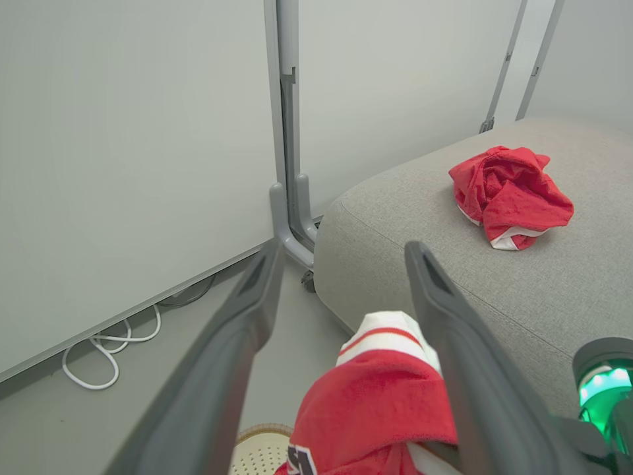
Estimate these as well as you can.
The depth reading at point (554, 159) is 631 mm.
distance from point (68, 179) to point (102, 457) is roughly 460 mm
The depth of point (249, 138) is 716 mm.
